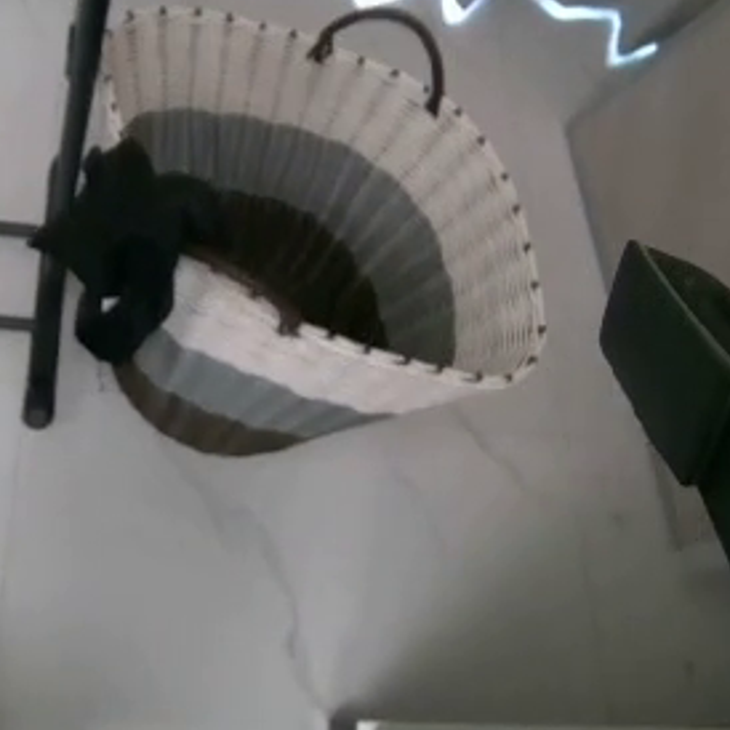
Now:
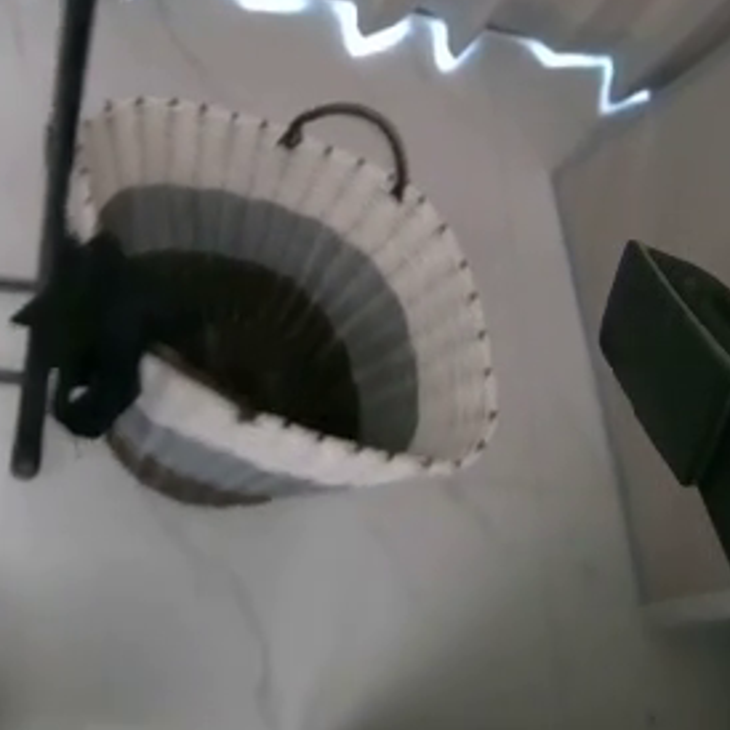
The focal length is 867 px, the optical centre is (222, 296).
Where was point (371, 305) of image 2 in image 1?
[400, 234]
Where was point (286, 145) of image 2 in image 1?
[315, 58]
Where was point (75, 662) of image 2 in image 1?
[96, 617]
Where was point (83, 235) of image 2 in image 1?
[109, 142]
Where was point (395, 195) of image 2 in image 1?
[430, 109]
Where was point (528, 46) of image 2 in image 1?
[536, 0]
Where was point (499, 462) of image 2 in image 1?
[533, 404]
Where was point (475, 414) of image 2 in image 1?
[522, 331]
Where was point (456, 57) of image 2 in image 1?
[464, 10]
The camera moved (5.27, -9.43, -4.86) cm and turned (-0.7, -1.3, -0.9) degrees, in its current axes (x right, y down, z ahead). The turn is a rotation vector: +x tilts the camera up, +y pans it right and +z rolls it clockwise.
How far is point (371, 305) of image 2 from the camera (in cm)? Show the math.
In image 1: (400, 234)
Lens distortion: small
Corrected for the turn = (400, 234) rotated by (0.7, 1.3, 0.9) degrees = (422, 226)
Shift in y = 226 - 305 = -79 px
Pixels from centre = 226 - 296 = -70 px
Depth = (focal length × move down - pixels from centre × move ahead) / shift = (867 × (-9.43) - (-70) × (-4.86)) / (-79) = (-8175.81 - 340.2) / (-79) = -8516.01 / (-79) = 107.8 cm
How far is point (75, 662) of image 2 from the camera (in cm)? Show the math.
In image 1: (96, 617)
Lens distortion: small
Corrected for the turn = (96, 617) rotated by (0.7, 1.3, 0.9) degrees = (112, 602)
Shift in y = 602 - 662 = -60 px
Pixels from centre = 602 - 296 = 306 px
Depth = (focal length × move down - pixels from centre × move ahead) / shift = (867 × (-9.43) - 306 × (-4.86)) / (-60) = (-8175.81 - (-1487.16)) / (-60) = -6688.65 / (-60) = 111.5 cm
